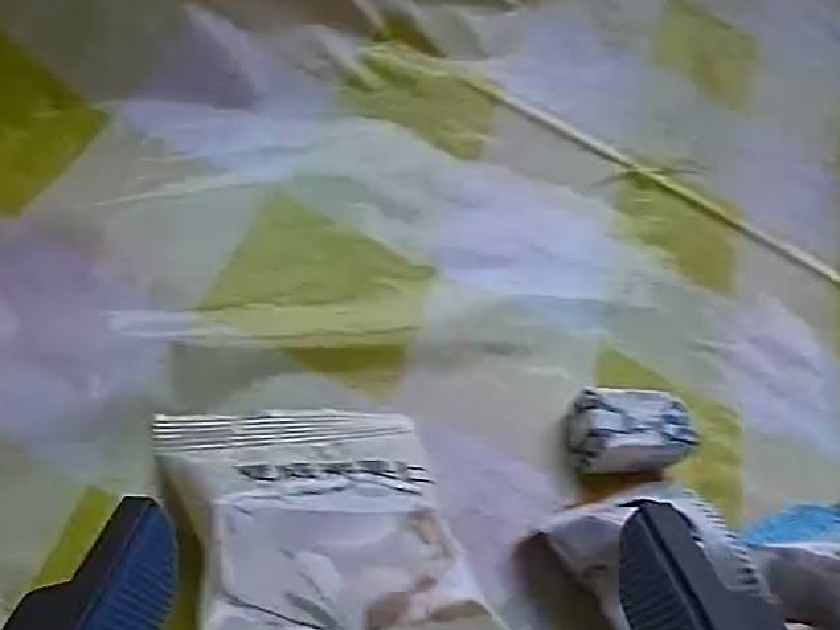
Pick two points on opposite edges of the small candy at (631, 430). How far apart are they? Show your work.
Real span ≈ 2.3 cm
Edge pixels: (631, 389), (631, 473)
Span in the image = 473 - 389 = 84 px
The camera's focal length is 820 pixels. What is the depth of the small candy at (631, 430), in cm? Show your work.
Distance from the camera = focal length · real span / span in the image = 820 · 2.3 / 84 = 22.5 cm
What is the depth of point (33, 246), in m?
0.201
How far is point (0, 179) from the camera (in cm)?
20.9
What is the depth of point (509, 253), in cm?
26.5
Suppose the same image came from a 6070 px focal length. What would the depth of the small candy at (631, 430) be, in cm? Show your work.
Distance from the camera = focal length · real span / span in the image = 6070 · 2.3 / 84 = 166.2 cm
